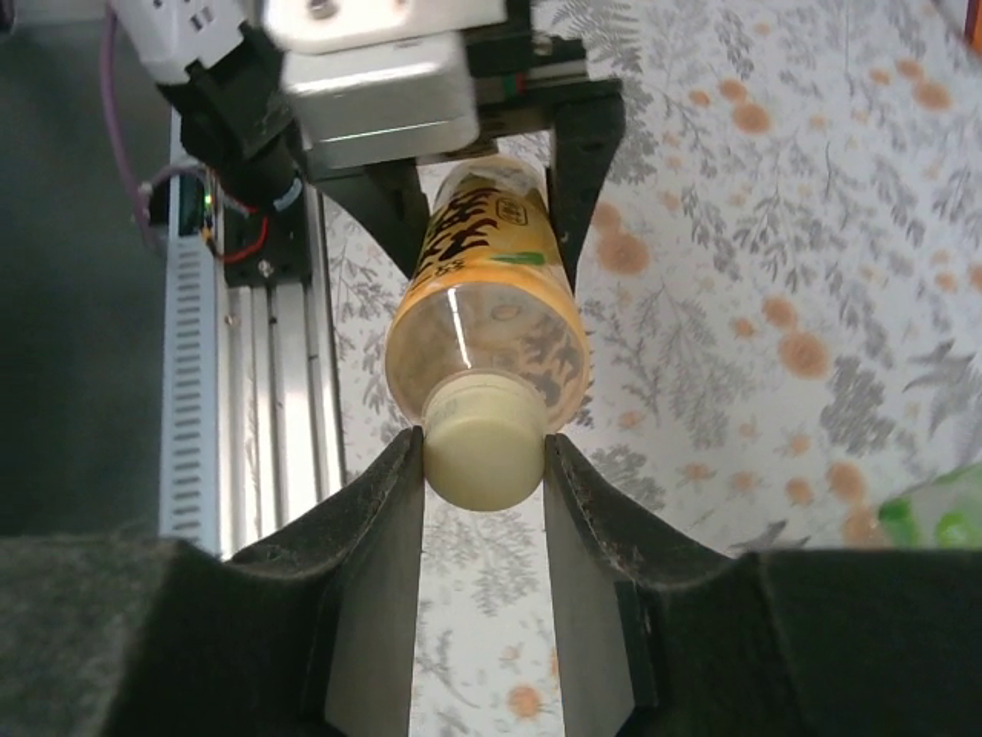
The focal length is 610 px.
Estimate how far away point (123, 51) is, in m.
0.606
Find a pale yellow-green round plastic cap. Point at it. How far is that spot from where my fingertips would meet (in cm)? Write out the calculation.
Where the fingertips would meet: pixel (486, 444), depth ≈ 14.9 cm
Pale yellow-green round plastic cap: pixel (484, 442), depth ≈ 13.7 cm
Forward = object depth − fingertip depth = 13.7 − 14.9 = -1.2 cm
Right of the fingertips ≈ -0.1 cm
Down from the fingertips ≈ -0.2 cm
Distance = √(forward² + right² + down²) = √((-1.2)² + (-0.1)² + (-0.2)²) = 1.2 cm
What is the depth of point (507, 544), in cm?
8.0
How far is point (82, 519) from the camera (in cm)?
42.5
